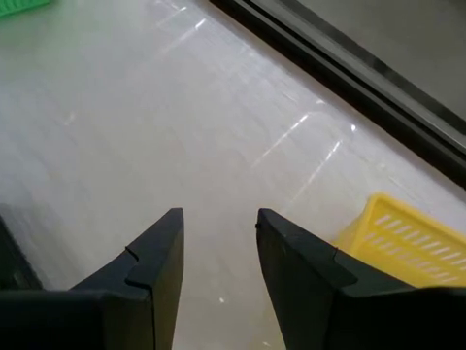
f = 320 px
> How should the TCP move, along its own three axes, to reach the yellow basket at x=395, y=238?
right 5.1 in, down 2.6 in and forward 3.7 in
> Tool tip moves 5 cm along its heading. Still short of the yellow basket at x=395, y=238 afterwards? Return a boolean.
true
